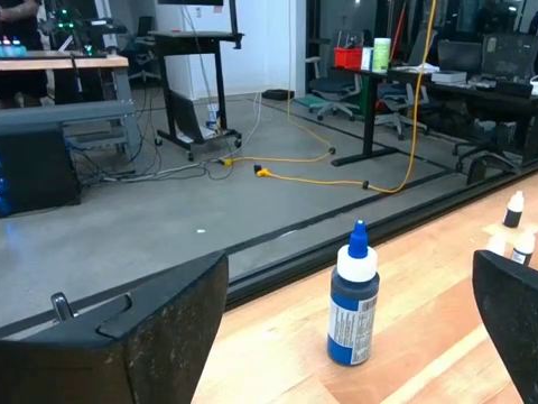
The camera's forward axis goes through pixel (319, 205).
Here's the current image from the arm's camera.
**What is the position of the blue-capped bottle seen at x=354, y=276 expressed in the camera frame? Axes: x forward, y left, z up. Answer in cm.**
(24.4, -2.4, -4.7)

